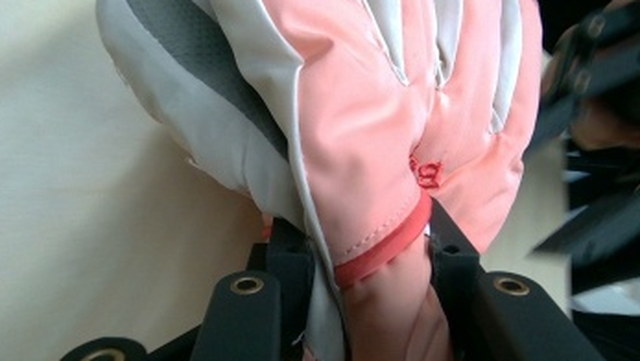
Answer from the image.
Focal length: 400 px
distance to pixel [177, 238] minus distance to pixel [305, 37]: 0.061 metres
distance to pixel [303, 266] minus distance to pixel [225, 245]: -0.067 metres
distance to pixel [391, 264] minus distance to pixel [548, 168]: -0.212 metres
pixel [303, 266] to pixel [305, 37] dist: 0.043 metres
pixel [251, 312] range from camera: 0.062 metres
